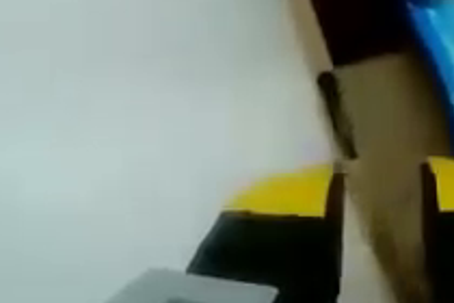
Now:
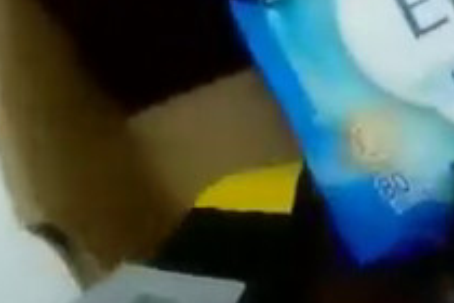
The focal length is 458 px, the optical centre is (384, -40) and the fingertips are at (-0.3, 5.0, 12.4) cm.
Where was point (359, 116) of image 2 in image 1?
out of view
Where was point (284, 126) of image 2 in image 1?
[436, 79]
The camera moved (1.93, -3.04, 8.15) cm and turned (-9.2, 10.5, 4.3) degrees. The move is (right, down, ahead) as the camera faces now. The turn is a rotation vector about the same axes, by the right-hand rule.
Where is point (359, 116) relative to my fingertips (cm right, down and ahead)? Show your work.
In image 1: out of view, so can't triangulate
Depth by eye ≈ 12.0 cm
Right of the camera = (x - centre x) · depth / focal length = (359 - 384) · 12.0 / 458 = -0.7 cm
Down from the camera = (y - centre y) · depth / focal length = (116 - (-40)) · 12.0 / 458 = 4.1 cm
Offset = (right, down, depth) - fingertips = (-0.7, 4.1, 12.0) - (-0.3, 5.0, 12.4) = (-0.4, -0.9, -0.4) cm
Would the fingertips close on that exact spot? yes
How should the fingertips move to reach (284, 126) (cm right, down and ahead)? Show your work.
In image 1: (436, 79)
Lens distortion: large, but it mostly cancels out here
Without the rotation = (436, 79) rotated by (9.2, -10.5, -4.3) degrees = (357, 2)
Shift in y = 2 - 126 = -124 px
Pixels from centre = 2 - (-40) = 42 px
Depth = (focal length · move down - pixels from centre · move ahead) / shift = (458 · (-3.04) - 42 · 8.15) / (-124) = (-1392.32 - 342.3) / (-124) = -1734.62 / (-124) = 14.0 cm
Right of the camera ≈ -3.3 cm
Down from the camera ≈ 5.4 cm
Offset = (right, down, depth) - fingertips = (-3.3, 5.4, 14.0) - (-0.3, 5.0, 12.4) = (-3.0, 0.4, 1.6) cm
Would the fingertips close on that exact spot? no
